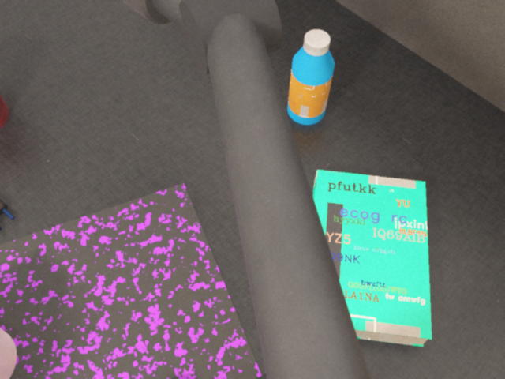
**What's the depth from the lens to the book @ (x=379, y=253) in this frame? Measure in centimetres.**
60.9

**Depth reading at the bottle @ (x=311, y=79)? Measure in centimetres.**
66.0

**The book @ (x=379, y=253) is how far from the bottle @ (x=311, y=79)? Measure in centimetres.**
22.2

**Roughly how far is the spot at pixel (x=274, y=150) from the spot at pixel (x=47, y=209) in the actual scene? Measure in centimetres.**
44.2

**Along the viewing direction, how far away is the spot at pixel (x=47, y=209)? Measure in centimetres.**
66.6

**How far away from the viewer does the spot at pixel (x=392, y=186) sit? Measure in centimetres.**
65.3

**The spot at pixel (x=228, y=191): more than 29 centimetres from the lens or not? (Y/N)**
Y

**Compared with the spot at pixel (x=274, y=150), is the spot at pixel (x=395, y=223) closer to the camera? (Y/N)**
N

